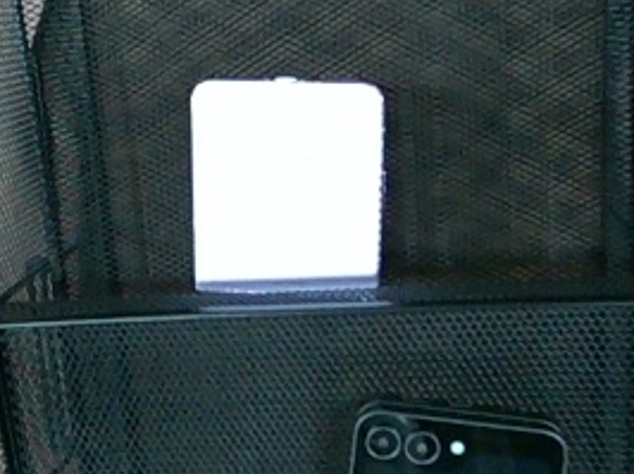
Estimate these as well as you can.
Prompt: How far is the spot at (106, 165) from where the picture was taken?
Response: The camera sees the spot at (106, 165) at a depth of 0.446 m.

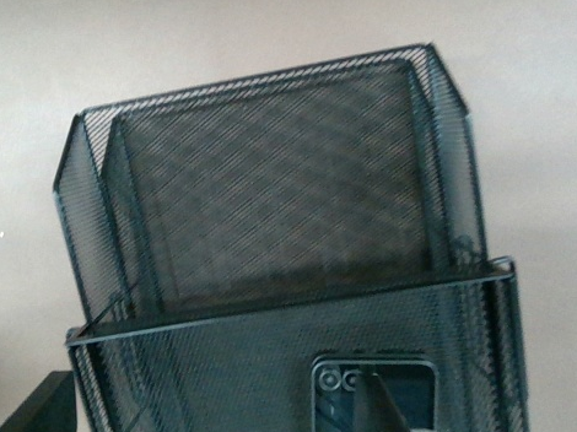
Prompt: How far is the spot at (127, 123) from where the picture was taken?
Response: The camera sees the spot at (127, 123) at a depth of 0.387 m.

